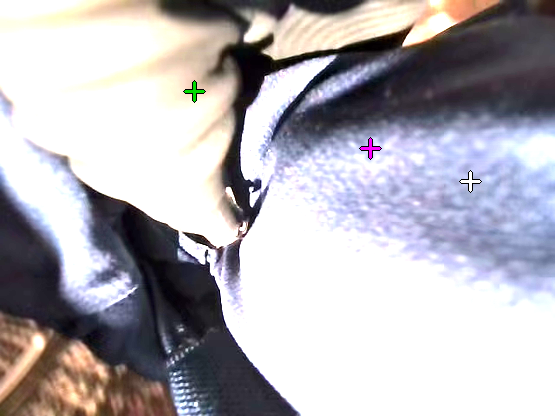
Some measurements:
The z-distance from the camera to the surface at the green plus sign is 5.3 cm.
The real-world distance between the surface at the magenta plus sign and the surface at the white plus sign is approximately 2.0 cm.
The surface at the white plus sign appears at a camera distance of 4.8 cm.
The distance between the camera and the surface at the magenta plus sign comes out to 6.1 cm.
